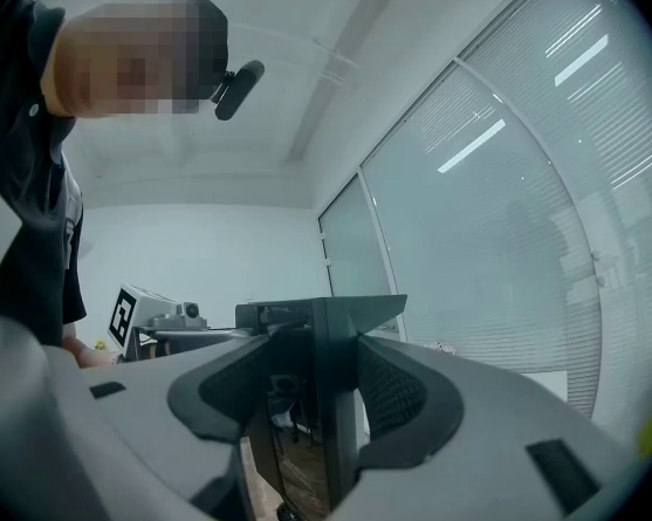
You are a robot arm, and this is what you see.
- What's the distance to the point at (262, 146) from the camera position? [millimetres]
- It's roughly 2144 millimetres from the lens.
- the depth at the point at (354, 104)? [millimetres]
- It's roughly 1307 millimetres from the lens.
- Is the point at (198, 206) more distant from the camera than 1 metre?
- yes
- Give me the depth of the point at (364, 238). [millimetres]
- About 1473 millimetres from the camera.
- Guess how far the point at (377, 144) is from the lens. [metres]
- Its depth is about 1.18 metres.
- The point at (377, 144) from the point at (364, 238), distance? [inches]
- Around 30 inches, point to point.
